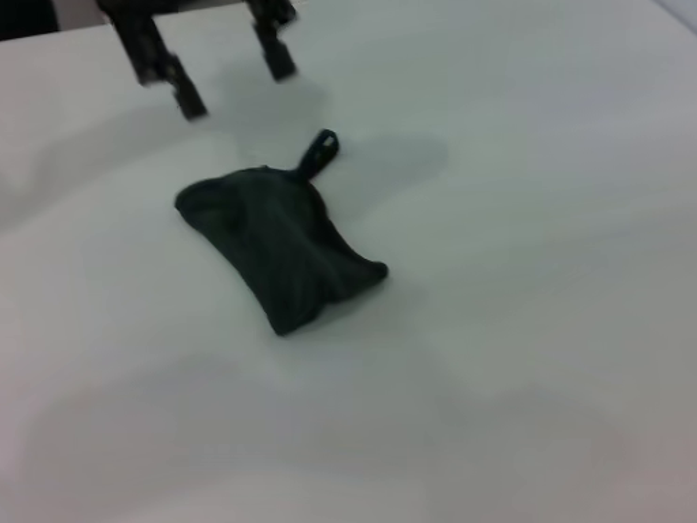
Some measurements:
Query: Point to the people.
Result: Not in this picture.
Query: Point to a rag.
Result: (278, 244)
